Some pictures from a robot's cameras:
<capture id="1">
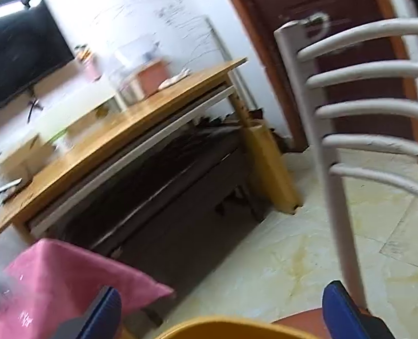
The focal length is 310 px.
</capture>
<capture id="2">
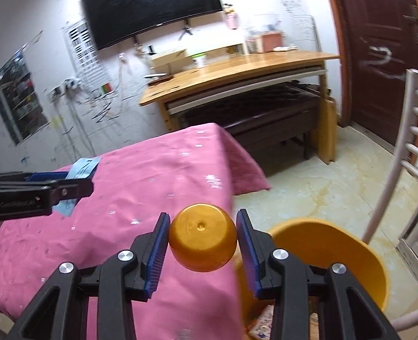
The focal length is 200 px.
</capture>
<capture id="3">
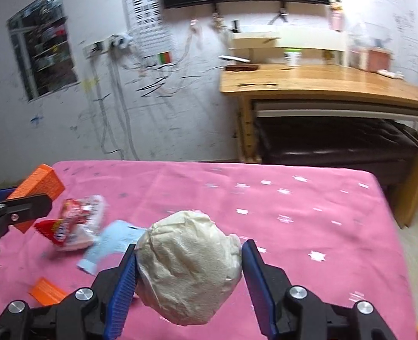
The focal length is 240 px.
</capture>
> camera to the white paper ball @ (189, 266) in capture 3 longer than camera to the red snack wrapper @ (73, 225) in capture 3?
Nope
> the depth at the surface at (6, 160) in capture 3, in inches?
Approx. 71.7 inches
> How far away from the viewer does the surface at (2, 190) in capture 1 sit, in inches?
Approx. 46.9 inches
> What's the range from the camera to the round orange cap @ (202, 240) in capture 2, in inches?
Approx. 4.0 inches
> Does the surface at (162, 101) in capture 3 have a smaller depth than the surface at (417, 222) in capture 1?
Nope
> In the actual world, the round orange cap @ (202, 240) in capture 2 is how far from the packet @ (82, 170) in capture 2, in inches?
Approx. 6.3 inches
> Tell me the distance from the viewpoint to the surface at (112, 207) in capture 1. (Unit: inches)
Approx. 46.6 inches
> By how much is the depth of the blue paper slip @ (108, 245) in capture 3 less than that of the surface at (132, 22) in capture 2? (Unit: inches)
33.5 inches
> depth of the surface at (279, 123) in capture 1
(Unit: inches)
Approx. 77.6 inches
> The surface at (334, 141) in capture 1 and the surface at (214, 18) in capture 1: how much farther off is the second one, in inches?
Approx. 59.8 inches
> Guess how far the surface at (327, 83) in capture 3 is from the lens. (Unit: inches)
Approx. 32.0 inches
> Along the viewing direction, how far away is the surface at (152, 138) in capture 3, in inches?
Approx. 63.9 inches
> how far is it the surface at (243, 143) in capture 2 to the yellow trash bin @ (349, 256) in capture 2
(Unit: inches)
Approx. 35.5 inches
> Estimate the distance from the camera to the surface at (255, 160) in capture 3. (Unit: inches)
Approx. 36.6 inches
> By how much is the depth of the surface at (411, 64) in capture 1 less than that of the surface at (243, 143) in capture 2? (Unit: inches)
35.7 inches
